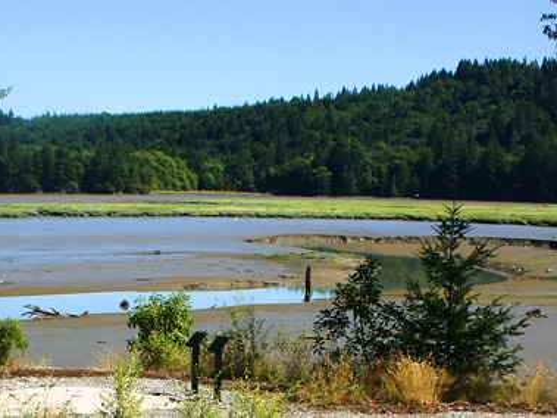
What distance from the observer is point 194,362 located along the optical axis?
33.1 ft

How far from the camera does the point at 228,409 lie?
30.8 ft

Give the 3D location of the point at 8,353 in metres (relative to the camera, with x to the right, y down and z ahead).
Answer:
(-4.24, 2.28, 14.48)

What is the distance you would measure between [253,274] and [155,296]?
960 inches

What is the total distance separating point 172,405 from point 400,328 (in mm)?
3542

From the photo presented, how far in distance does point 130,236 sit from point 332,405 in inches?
2082

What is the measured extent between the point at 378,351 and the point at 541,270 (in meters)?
34.2

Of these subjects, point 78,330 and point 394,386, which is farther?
point 78,330

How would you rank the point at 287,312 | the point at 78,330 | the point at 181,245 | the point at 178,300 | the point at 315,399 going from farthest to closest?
the point at 181,245 > the point at 287,312 > the point at 78,330 > the point at 178,300 > the point at 315,399

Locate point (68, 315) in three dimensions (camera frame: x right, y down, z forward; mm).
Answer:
(-5874, 2986, 25957)

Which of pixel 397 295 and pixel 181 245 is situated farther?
pixel 181 245

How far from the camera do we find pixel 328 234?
65.2 metres

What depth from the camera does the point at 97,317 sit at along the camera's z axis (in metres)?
25.8

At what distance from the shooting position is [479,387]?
1187 cm

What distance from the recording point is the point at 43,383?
1179cm

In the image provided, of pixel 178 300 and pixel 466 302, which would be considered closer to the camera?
pixel 466 302

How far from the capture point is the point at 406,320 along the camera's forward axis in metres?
12.4

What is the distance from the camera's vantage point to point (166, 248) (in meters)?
52.2

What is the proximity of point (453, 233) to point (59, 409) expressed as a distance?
5599 mm

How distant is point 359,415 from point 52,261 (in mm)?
34321

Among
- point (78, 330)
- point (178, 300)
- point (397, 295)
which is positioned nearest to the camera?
point (178, 300)

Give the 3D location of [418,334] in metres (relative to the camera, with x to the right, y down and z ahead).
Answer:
(1.76, 1.60, 12.24)

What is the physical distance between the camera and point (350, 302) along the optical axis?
1228 centimetres
